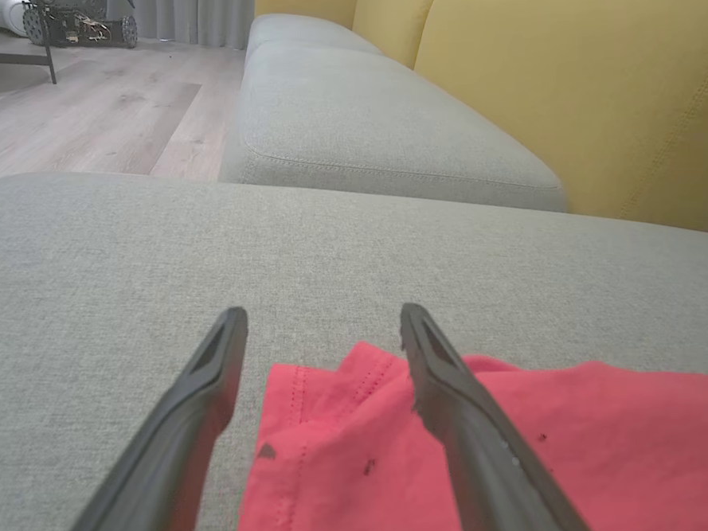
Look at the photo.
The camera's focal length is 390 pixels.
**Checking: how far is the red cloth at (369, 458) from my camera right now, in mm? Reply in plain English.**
The camera is separated from the red cloth at (369, 458) by 136 mm.

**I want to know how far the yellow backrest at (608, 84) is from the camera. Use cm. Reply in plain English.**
The yellow backrest at (608, 84) lies at roughly 66.7 cm from the camera.

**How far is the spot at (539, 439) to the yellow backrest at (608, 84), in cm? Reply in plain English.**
Going straight from the spot at (539, 439) to the yellow backrest at (608, 84) covers 71.5 cm.

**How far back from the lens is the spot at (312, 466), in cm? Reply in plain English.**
The spot at (312, 466) lies at roughly 13.1 cm from the camera.

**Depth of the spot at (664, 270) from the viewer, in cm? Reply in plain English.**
The spot at (664, 270) lies at roughly 34.7 cm from the camera.

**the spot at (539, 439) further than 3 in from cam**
Yes.

